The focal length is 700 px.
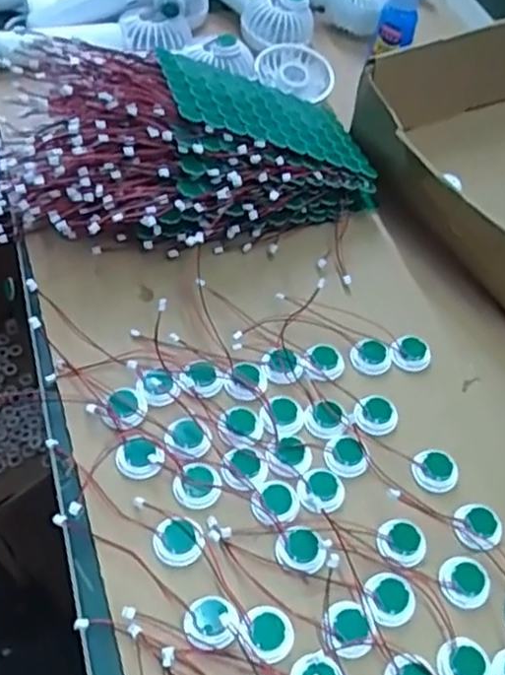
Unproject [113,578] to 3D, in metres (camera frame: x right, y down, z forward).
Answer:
(-0.062, 0.108, 0.311)

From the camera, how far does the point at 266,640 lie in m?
0.293

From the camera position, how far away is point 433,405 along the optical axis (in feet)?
1.262

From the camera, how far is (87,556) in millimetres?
315

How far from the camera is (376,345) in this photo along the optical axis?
1.299ft

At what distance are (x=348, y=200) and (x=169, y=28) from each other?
21.1 cm

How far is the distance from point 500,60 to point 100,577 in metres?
0.454

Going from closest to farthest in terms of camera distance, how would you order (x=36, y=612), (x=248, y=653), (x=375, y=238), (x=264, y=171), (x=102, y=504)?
(x=248, y=653)
(x=102, y=504)
(x=264, y=171)
(x=375, y=238)
(x=36, y=612)

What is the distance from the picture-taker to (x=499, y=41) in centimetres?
50.9

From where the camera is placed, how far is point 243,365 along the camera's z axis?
0.379 metres

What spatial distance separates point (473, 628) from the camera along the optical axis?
0.308 m

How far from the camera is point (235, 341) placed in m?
0.379

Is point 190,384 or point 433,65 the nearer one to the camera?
point 190,384

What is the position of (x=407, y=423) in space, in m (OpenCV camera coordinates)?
(0.083, 0.046, 0.376)

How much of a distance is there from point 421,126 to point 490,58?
2.65 inches

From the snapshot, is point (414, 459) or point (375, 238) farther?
point (375, 238)

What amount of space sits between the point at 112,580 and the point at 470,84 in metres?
0.428

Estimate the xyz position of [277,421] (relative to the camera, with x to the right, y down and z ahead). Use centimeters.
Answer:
(1.3, 4.3, 36.2)

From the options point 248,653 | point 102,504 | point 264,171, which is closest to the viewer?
point 248,653

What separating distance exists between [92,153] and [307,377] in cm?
16.9

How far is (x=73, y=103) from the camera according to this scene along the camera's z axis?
0.385 metres

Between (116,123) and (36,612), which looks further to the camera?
(36,612)

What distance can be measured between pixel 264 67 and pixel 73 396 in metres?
0.308
